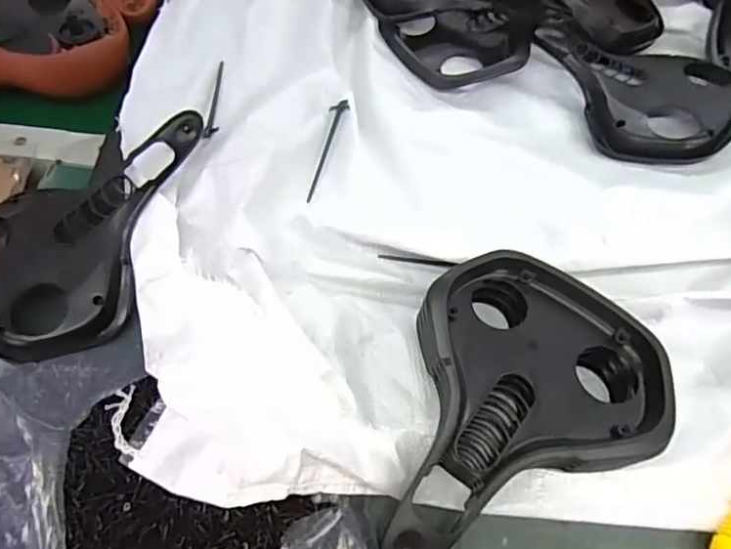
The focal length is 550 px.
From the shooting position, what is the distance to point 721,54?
0.637m

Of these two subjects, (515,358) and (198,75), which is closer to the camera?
(515,358)

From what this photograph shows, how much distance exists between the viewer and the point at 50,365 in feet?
1.318

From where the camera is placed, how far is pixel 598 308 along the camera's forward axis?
441 millimetres

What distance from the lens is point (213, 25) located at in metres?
0.596

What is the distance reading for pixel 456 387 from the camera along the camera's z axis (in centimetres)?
39.9

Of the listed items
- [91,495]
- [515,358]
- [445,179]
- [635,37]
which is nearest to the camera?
[91,495]

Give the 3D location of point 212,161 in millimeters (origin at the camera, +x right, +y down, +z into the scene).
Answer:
(-134, -99, 468)

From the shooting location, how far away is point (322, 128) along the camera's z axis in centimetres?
51.5

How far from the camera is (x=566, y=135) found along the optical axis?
0.563 meters

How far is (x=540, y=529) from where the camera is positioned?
414mm

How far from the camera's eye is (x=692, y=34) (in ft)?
2.160

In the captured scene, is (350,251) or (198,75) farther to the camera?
(198,75)

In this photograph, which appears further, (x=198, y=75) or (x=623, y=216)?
(x=198, y=75)

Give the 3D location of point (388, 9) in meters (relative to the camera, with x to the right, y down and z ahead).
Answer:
(0.024, -0.295, 0.608)

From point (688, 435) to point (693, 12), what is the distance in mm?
487

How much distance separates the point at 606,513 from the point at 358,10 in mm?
555

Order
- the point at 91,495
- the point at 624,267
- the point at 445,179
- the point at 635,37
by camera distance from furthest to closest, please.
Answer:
1. the point at 635,37
2. the point at 445,179
3. the point at 624,267
4. the point at 91,495

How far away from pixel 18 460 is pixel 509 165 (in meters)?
0.463

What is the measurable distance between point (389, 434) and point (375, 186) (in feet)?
0.722

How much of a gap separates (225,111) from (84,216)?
176 millimetres

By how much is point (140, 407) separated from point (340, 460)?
14.7 cm

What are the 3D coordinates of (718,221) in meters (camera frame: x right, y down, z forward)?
(0.286, -0.044, 0.479)
